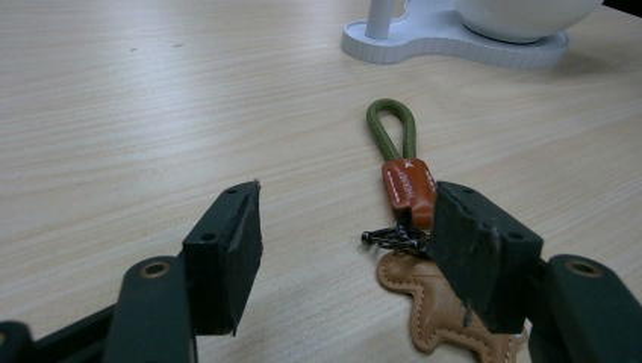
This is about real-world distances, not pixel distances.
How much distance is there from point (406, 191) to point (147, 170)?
127 mm

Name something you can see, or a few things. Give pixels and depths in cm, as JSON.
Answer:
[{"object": "tan leather charm", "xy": [435, 313], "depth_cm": 12.0}]

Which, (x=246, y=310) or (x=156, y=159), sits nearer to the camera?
(x=246, y=310)

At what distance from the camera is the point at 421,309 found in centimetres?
12.2

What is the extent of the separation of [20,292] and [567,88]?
1.233ft

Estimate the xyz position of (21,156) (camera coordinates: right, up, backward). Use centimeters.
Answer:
(-14.7, 1.2, -16.0)

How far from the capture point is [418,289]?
12.7 cm

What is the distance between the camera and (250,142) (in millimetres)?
184

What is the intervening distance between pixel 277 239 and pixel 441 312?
0.070m

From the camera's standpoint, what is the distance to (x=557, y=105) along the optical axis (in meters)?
0.257

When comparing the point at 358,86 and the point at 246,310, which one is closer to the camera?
the point at 246,310

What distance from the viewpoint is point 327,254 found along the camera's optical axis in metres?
0.138

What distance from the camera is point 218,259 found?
67 mm

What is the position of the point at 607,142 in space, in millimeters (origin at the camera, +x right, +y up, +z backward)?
(198, 27, -225)

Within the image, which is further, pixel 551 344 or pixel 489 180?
pixel 489 180

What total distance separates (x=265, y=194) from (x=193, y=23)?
8.81 inches

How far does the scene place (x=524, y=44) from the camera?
30.6 cm

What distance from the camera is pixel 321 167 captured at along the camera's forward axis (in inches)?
6.94
